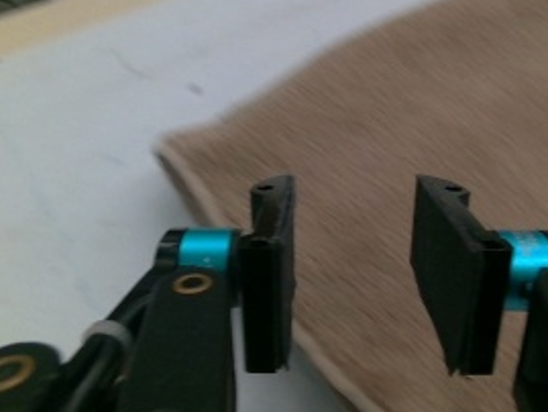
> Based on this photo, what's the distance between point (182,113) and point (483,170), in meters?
0.151 meters
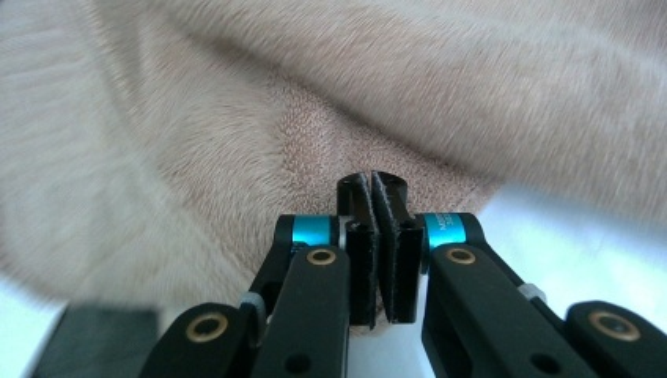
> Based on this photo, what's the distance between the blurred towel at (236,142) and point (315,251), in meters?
0.085 meters
